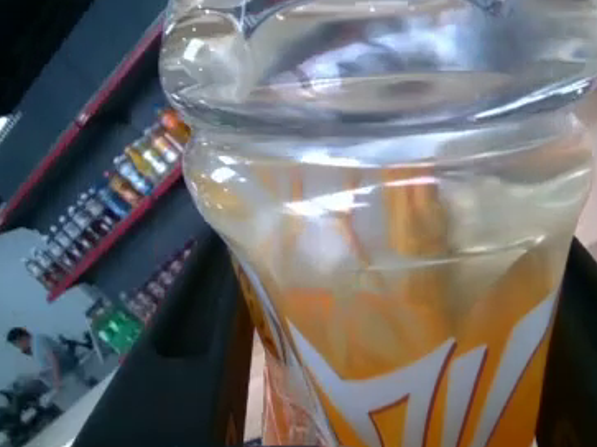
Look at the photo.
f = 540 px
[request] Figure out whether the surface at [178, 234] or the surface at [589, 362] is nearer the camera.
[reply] The surface at [589, 362]
